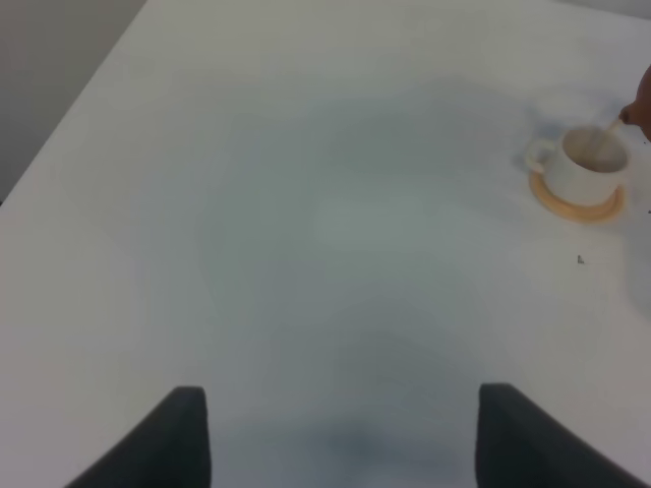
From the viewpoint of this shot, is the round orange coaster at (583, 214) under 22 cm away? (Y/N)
N.
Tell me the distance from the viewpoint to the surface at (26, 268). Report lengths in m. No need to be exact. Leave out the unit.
0.43
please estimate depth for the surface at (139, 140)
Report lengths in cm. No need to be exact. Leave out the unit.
51
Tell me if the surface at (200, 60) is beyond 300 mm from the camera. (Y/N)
Y.
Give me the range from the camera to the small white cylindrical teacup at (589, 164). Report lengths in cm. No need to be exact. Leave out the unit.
48
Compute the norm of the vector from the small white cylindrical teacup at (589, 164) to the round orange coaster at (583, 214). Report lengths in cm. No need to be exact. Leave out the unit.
4
